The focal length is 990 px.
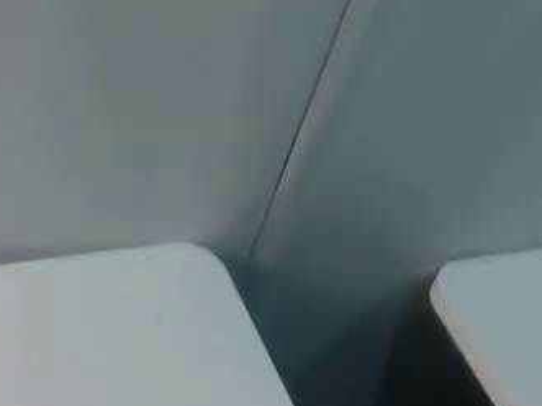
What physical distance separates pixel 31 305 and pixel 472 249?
18.32 inches

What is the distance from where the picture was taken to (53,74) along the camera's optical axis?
2.289ft

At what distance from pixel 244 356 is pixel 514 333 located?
0.907 ft

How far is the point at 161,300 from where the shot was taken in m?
0.836

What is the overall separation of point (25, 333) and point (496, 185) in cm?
46.5

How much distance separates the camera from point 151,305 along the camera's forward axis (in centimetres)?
82.9

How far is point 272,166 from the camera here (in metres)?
0.846

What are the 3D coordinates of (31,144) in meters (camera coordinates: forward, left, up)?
(0.741, 0.176, 0.043)

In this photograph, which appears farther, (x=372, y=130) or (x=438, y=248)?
(x=438, y=248)

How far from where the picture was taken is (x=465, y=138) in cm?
89.7

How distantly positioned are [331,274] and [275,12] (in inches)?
13.48

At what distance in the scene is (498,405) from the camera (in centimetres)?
88.4

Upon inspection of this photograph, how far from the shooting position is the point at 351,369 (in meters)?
1.137

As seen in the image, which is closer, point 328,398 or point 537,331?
point 537,331

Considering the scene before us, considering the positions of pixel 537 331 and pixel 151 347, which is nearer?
pixel 151 347

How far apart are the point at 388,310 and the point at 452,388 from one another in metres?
0.238

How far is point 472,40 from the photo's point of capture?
80.6 centimetres

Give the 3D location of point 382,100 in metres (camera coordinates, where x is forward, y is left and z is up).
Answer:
(0.824, -0.092, 0.085)

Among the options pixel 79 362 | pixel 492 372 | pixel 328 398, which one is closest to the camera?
pixel 79 362

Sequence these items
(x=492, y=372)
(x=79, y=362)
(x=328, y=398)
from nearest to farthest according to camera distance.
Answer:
(x=79, y=362) < (x=492, y=372) < (x=328, y=398)

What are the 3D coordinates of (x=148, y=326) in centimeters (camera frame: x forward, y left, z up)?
(81.2, 10.0, -10.1)

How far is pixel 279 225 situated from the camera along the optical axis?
904 mm

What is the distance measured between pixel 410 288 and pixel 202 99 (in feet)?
1.280
